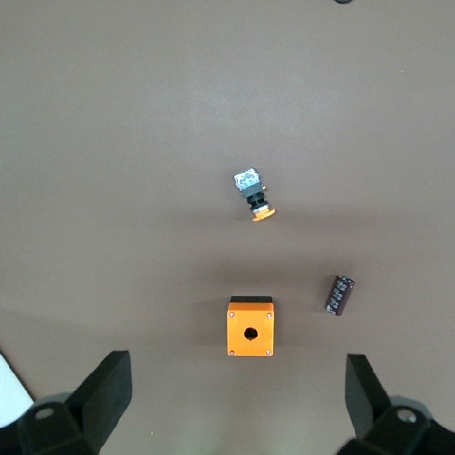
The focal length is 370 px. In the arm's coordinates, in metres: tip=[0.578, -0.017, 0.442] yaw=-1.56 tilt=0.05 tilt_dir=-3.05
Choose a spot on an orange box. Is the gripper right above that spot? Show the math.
Orange box: at (249, 312)
Going straight down, the gripper lands at: (255, 219)
Gap right in the image: about -0.009 m
Gap up in the image: about -0.138 m
Image right, in the arm's axes = (cos(yaw), sin(yaw)) = (cos(-1.56), sin(-1.56)) = (0.011, -1.000)
Image up, in the arm's axes = (-sin(yaw), cos(yaw)) = (1.000, 0.011)
Move = gap right * image right + gap up * image up = -0.009 * (0.011, -1.000) + (-0.138) * (1.000, 0.011) = (-0.138, 0.007) m
Target = tip + move = (0.578, -0.017) + (-0.138, 0.007) = (0.440, -0.010) m
Distance to move = sqrt((-0.138)^2 + 0.007^2) = 0.138 m
Lined up (within 0.02 m)? 0.138 >= 0.02, so no
